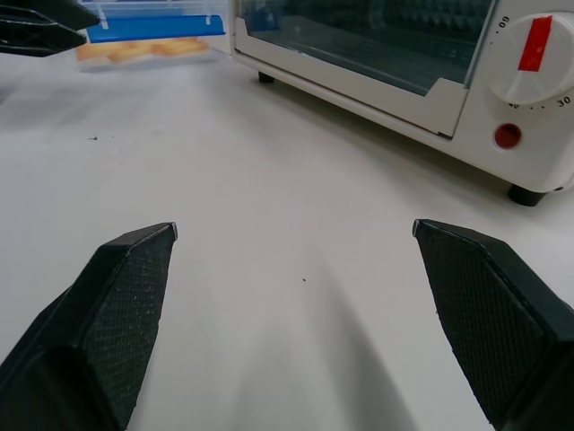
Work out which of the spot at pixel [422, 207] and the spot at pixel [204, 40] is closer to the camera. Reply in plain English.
Closer: the spot at pixel [422, 207]
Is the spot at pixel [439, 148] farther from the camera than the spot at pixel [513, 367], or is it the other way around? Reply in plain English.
I'd go with the spot at pixel [439, 148].
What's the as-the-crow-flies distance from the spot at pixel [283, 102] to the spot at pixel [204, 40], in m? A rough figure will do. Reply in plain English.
Looks like 0.19 metres.
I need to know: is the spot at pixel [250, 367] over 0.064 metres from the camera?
Yes.
